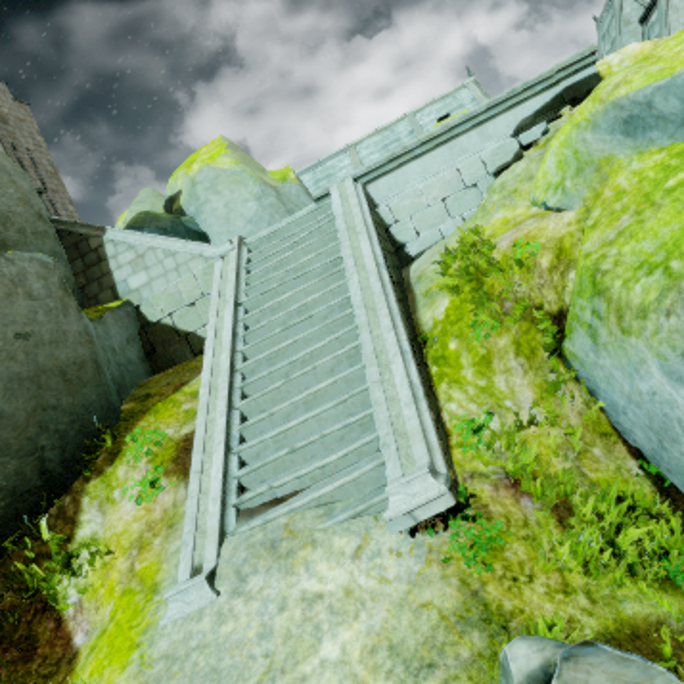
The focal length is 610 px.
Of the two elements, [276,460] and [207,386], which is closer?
[276,460]

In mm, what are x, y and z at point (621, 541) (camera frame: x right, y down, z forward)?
(2621, 1821, 5667)

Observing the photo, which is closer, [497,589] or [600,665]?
[600,665]

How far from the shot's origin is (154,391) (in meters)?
10.6

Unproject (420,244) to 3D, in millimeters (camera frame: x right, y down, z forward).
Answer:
(1529, -1895, 11375)

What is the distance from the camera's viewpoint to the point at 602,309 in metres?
6.45

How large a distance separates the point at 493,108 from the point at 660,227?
5.78 meters

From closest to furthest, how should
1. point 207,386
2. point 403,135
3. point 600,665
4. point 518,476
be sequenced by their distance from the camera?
point 600,665 → point 518,476 → point 207,386 → point 403,135

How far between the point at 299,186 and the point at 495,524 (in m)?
16.4

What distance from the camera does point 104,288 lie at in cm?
1273

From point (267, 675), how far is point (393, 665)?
1.12m

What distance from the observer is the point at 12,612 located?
801 centimetres

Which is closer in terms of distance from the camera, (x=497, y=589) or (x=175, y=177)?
(x=497, y=589)

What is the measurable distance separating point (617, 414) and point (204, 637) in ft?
15.4

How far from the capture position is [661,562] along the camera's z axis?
5673 millimetres

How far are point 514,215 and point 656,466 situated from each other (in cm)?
457

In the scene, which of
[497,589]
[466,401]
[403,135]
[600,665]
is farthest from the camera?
[403,135]

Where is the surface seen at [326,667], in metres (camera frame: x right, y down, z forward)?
(-0.07, 2.67, 5.58)

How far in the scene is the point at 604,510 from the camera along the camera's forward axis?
6.02m

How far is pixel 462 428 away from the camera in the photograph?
23.6 feet

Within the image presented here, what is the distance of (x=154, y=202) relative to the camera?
137 feet

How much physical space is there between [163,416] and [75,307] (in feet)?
6.77

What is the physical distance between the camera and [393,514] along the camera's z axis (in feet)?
20.4
